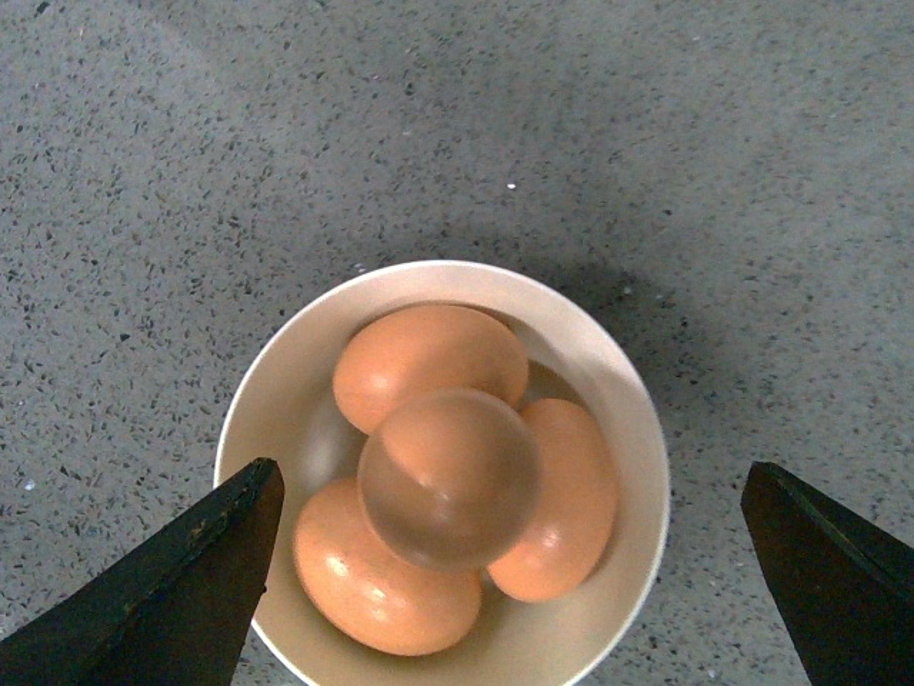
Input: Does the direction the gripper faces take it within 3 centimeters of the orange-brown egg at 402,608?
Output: no
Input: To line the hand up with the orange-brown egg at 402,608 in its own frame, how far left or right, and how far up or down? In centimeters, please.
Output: 2.2 centimeters left; 6.0 centimeters down
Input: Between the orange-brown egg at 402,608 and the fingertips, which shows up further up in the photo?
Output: the fingertips
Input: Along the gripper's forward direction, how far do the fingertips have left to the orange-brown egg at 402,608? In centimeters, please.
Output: 1.6 centimeters
